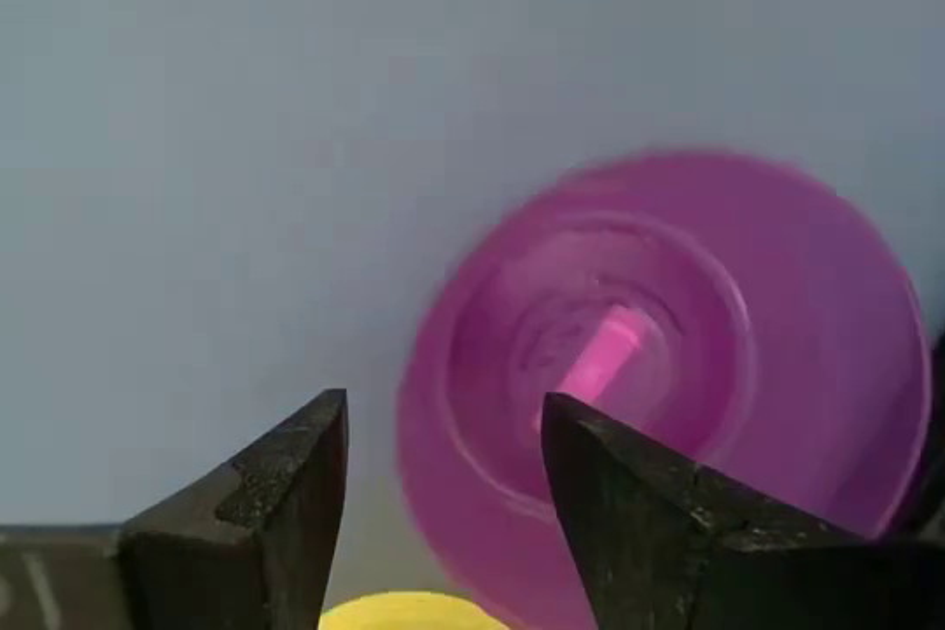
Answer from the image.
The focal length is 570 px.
Forward distance along the gripper's axis, fingertips to the purple bowl seen at column 651, row 378?
39 millimetres.
teleop check: sideways distance from claw to the purple bowl seen at column 651, row 378?
58 millimetres right.
